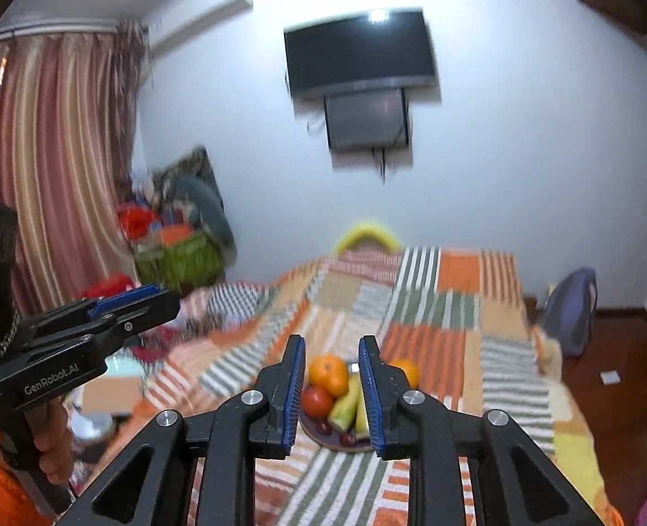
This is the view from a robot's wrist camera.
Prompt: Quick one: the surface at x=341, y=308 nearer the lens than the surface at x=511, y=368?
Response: No

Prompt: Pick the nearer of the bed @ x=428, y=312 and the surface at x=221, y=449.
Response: The surface at x=221, y=449

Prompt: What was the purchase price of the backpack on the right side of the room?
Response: The photo cannot show that.

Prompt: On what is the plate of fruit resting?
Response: The plate of fruit is resting on the patchwork-patterned cover.

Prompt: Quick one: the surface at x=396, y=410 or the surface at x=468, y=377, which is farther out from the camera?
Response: The surface at x=468, y=377

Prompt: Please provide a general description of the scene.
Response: The photo shows a room with pale walls, long striped curtains and a colourful patchwork cover spread across the centre. Assorted items are piled near the curtains, and screens are mounted high on the wall. Black gripper jaws extend into the foreground, and a person's hand is partly visible at the left beside another black device.

